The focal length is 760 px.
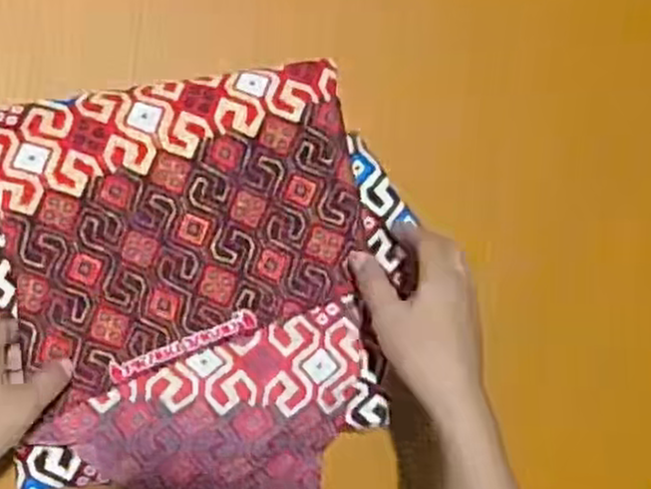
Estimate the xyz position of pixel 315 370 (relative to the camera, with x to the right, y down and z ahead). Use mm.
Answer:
(-9, 85, 506)

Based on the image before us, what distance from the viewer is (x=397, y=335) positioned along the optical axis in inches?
18.56

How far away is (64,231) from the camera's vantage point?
18.11 inches

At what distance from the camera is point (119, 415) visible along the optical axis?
0.454m

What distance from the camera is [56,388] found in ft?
1.377

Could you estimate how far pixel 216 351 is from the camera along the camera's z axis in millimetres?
489

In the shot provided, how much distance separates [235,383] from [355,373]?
0.084 meters

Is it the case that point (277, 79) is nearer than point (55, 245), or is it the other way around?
point (55, 245)

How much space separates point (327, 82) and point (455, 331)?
0.193 meters

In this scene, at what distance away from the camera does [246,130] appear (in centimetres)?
51.5

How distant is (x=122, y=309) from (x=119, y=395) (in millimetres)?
55

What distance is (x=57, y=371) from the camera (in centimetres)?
42.2

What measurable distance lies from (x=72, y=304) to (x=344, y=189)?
7.88 inches

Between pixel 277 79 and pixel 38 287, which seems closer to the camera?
pixel 38 287

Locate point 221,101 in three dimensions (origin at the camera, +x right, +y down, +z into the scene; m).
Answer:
(-0.073, -0.096, 0.515)

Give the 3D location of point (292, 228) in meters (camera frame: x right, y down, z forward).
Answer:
(-0.025, -0.010, 0.519)

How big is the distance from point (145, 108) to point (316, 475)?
28.2cm

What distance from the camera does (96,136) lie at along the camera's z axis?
18.98 inches

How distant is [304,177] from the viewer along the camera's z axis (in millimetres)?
526

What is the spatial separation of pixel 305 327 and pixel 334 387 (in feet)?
0.148

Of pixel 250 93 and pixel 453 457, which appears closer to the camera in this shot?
pixel 453 457
